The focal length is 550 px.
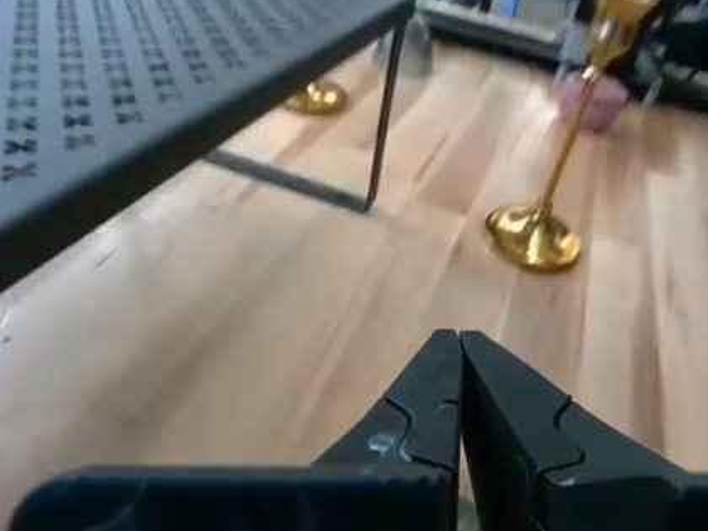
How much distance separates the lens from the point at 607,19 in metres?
0.272

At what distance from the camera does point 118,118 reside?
5.93 inches

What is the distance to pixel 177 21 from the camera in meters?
0.213

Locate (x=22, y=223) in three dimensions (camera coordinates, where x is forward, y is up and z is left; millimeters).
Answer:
(118, 9, 67)

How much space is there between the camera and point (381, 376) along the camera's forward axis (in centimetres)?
26.8

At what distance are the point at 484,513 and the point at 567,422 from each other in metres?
0.024

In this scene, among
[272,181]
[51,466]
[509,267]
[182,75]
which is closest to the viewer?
[182,75]

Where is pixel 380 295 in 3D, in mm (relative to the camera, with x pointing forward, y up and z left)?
(312, -17, -15)

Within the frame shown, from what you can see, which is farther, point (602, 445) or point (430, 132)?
point (430, 132)

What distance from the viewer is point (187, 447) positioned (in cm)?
23.0

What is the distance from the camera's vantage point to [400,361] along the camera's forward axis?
0.277m

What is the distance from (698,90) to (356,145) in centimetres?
46.6

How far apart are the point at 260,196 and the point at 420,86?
0.272 meters

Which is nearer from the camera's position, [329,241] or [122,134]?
[122,134]

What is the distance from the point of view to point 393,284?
1.055ft

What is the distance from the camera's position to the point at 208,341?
275mm

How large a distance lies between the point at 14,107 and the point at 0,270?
2.28 inches

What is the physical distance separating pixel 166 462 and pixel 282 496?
21.2cm

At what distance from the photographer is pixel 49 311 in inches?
11.00

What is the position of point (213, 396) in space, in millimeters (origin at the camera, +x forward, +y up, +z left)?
(250, -59, 62)

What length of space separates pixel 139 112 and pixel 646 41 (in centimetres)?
67.7

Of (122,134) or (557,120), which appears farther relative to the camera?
(557,120)

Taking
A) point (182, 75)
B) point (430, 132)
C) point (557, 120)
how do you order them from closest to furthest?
point (182, 75)
point (430, 132)
point (557, 120)
